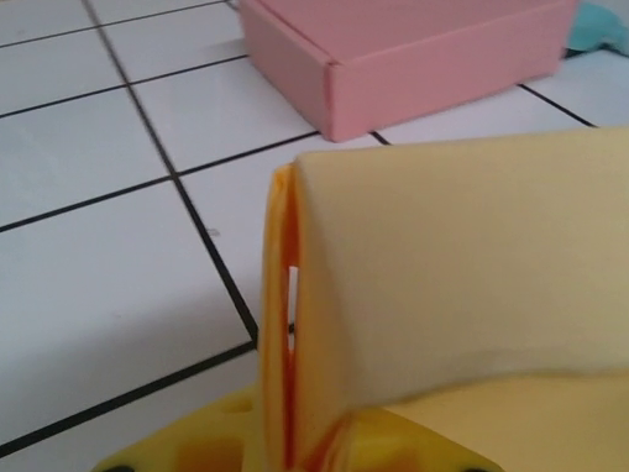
closer one (pixel 534,67, pixel 220,172) = Pixel 220,172
pixel 103,470 depth (from camera) = 6.2 centimeters
pixel 189,281 minus pixel 94,393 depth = 3.2 centimeters
d(pixel 220,172, pixel 15,366) = 11.5 centimeters
